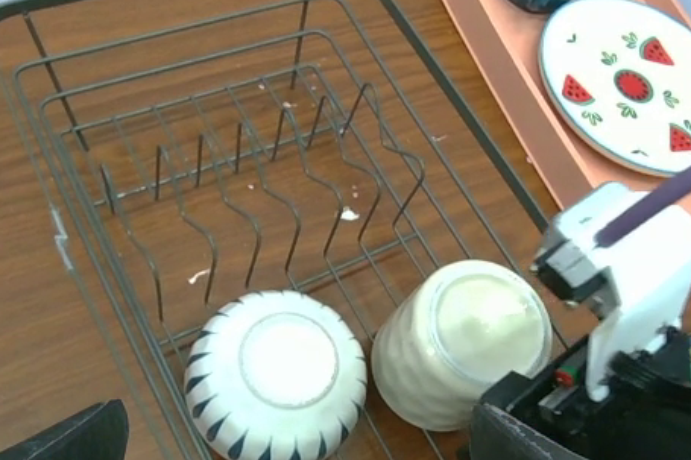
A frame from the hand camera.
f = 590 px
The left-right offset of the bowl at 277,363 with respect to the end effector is 19 mm left.
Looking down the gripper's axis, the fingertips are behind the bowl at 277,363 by 119 mm.
